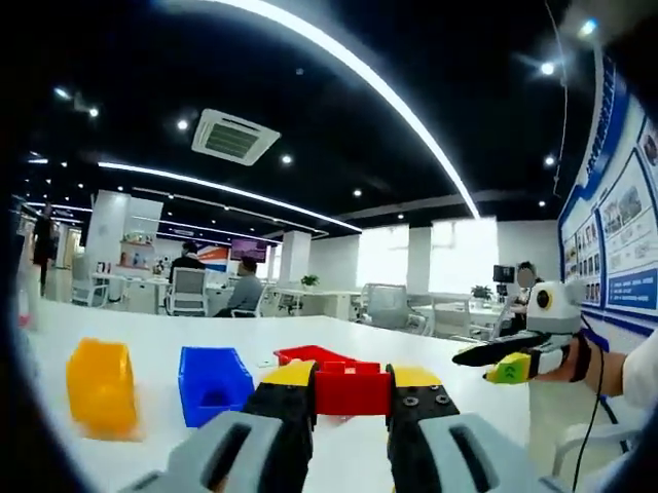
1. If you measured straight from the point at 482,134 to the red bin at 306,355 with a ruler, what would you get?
2.96 metres.
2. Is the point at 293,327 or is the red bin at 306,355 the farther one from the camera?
The point at 293,327.
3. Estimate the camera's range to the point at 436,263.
4.64 metres.
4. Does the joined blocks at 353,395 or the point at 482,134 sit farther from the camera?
The point at 482,134.
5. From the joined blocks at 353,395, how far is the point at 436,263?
5.01 metres.
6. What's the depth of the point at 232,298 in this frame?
2.37 metres.
